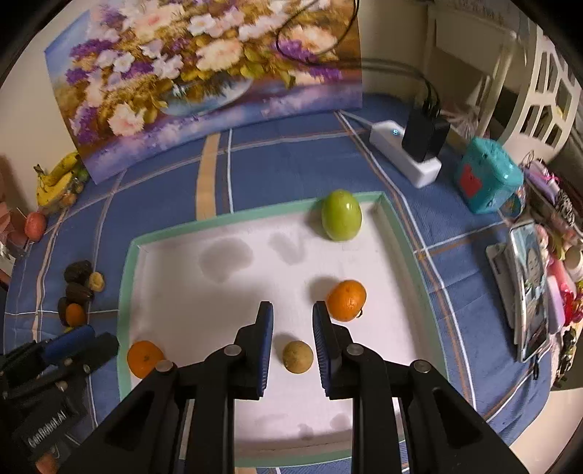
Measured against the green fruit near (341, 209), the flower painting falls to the left in the image.
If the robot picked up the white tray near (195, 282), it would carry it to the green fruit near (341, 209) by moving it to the right in the frame.
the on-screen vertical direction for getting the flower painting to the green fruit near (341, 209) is down
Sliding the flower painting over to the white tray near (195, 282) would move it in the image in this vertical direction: down.
